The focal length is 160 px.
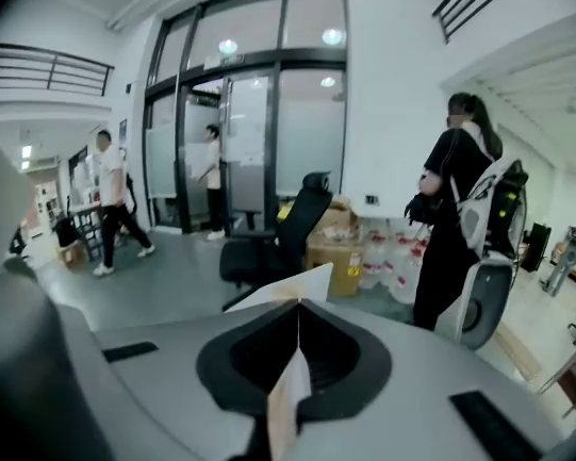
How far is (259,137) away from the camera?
6.722ft

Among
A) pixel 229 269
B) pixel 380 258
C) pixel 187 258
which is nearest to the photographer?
pixel 229 269

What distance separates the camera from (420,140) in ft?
4.580

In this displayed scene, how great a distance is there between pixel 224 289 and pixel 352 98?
2565 millimetres

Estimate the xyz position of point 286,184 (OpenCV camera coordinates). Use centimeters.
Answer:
(-2.1, -65.3, 222.9)

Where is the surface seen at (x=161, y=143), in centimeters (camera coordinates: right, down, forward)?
(-243.2, -159.9, 238.5)

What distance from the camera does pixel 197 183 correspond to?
8.138 ft

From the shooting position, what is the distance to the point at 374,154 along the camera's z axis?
1.597 meters

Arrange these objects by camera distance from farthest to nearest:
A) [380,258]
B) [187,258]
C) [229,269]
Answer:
1. [187,258]
2. [380,258]
3. [229,269]

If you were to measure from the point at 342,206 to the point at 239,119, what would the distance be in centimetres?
191.4

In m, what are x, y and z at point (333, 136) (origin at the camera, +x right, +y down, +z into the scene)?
(0.593, -1.246, 1.870)

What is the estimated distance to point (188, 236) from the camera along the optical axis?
103.99 inches

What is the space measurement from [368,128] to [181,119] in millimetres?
2897

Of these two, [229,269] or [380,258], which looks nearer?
[229,269]

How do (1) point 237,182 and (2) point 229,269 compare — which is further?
(1) point 237,182

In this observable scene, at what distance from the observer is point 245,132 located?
205.5cm

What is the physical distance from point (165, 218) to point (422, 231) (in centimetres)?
434.7

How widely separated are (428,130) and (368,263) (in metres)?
1.810

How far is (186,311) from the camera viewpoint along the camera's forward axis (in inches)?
51.40

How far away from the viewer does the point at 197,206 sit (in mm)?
2625

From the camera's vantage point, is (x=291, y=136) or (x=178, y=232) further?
(x=178, y=232)

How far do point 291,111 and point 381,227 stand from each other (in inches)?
74.26

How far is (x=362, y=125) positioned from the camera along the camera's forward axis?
1.510 m
